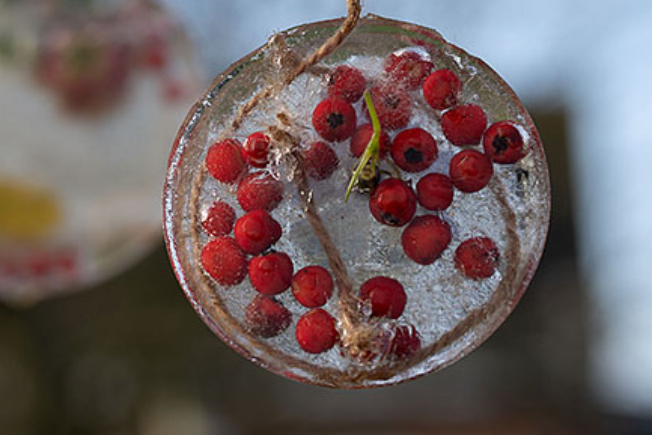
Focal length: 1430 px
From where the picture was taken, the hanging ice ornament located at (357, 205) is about 31.6 centimetres away.
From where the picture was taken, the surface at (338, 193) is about 31.6 centimetres away.
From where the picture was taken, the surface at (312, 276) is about 31.2 centimetres away.
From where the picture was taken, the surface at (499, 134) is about 30.9 centimetres away.
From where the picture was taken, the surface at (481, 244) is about 31.4 centimetres away.
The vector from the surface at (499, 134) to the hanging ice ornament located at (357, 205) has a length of 3.5 centimetres.
